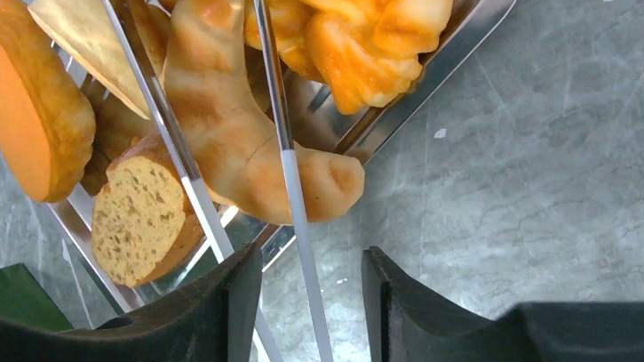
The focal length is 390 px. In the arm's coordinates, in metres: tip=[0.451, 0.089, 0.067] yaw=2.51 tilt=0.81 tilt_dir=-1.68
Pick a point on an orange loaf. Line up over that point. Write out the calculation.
Orange loaf: pixel (35, 105)
Going straight down, the gripper lands at: (369, 223)
Gap right in the picture ≈ -0.192 m
Gap up in the picture ≈ 0.063 m
Picture right, in the arm's axes = (cos(yaw), sin(yaw)) = (cos(2.51), sin(2.51)) = (-0.807, 0.590)
Picture up, in the arm's axes = (-sin(yaw), cos(yaw)) = (-0.590, -0.807)
Move = gap right * picture right + gap up * picture up = -0.192 * (-0.807, 0.590) + 0.063 * (-0.590, -0.807) = (0.118, -0.164) m
New position = tip + move = (0.451, 0.089) + (0.118, -0.164) = (0.569, -0.075) m
Distance to move = sqrt(0.118^2 + (-0.164)^2) = 0.202 m
Lined up before moving (within 0.02 m)? 0.202 >= 0.02, so no
